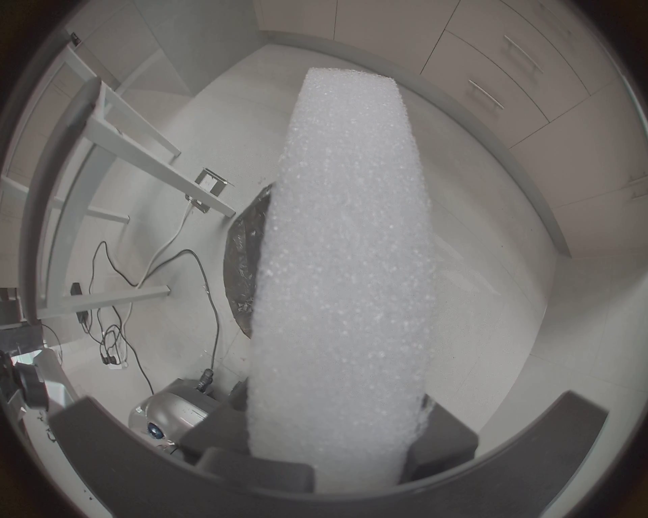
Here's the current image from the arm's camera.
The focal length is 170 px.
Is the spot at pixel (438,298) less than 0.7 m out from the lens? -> yes
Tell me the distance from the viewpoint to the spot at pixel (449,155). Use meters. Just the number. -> 0.50
